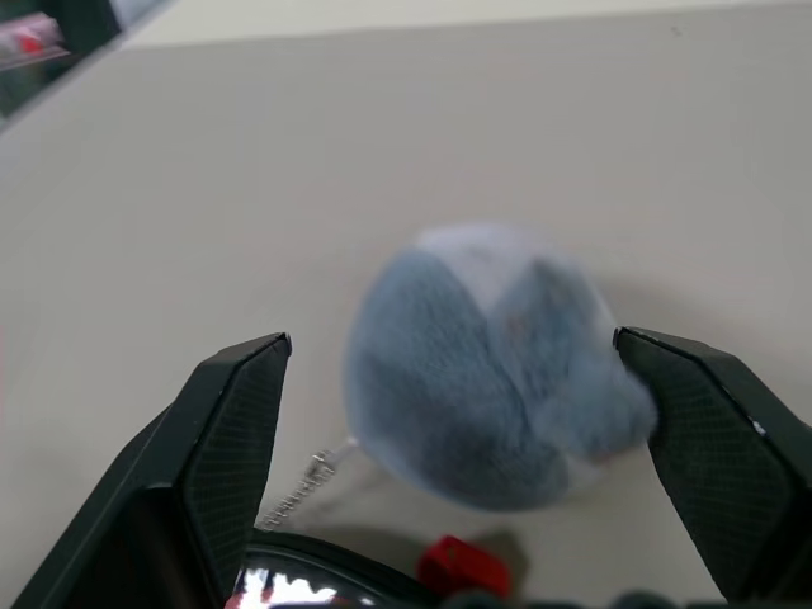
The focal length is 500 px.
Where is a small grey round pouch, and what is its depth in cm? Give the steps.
Location: (487, 369)
Edges: (397, 256), (565, 495)
Size in the image = sqrt((565 - 397)**2 + (495 - 256)**2) = 292 px
True size ~ 6.0 cm
Distance = focal length * true size / size in the image = 500 * 6.0 / 292 = 10.3 cm
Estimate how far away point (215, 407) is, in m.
0.069
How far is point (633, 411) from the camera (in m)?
0.087
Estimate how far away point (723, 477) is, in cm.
7.2
